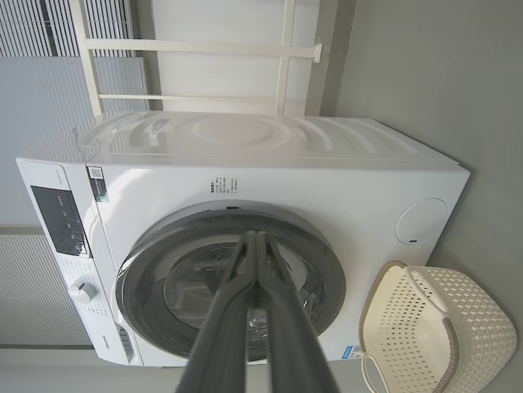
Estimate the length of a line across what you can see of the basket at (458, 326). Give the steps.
Actual span ≈ 30.2 cm
Opposite edges: (359, 326), (513, 326)
Span in pixels = 513 - 359 = 154 px
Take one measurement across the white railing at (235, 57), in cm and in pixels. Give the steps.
Actual span ≈ 91.3 cm
Opposite edges: (81, 57), (320, 57)
Span in pixels = 320 - 81 = 239 px
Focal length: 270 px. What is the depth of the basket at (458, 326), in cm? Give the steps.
Depth = focal length · actual span / span in pixels = 270 · 30.2 / 154 = 52.9 cm
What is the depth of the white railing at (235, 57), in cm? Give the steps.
Depth = focal length · actual span / span in pixels = 270 · 91.3 / 239 = 103.1 cm
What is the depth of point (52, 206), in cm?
46.1
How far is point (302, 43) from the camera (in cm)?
112.5
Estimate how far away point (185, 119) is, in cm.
67.6
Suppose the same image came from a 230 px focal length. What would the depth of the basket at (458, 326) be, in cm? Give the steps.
Depth = focal length · actual span / span in pixels = 230 · 30.2 / 154 = 45.1 cm
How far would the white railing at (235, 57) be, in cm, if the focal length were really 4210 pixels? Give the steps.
Depth = focal length · actual span / span in pixels = 4210 · 91.3 / 239 = 1608.3 cm
